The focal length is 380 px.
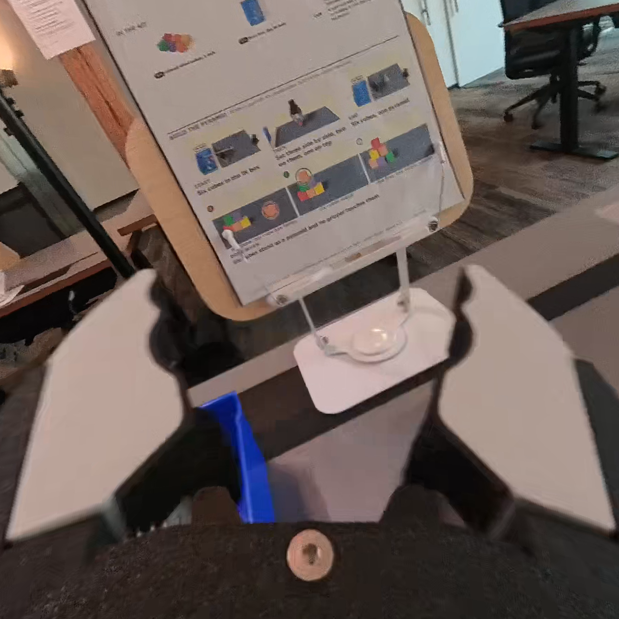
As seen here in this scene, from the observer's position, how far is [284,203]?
0.403 meters

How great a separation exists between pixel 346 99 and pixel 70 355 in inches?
15.27

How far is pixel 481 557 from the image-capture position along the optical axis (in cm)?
5.1

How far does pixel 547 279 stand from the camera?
52.9 cm

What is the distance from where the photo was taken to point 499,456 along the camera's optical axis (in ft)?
0.218

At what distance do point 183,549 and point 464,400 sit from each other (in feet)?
0.178

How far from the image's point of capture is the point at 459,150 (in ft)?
1.409

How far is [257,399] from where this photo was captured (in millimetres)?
546

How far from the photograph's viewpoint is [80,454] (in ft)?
0.225

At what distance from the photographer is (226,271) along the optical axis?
41.2 cm

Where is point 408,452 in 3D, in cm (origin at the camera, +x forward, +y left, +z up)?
(40.6, -10.2, -14.5)

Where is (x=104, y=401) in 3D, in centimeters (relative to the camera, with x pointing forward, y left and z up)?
(7.8, 4.1, -1.8)

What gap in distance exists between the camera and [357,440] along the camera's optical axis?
440 millimetres

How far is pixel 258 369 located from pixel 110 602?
1.814 feet

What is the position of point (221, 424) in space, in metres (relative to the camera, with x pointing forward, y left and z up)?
(0.429, 0.096, -0.123)
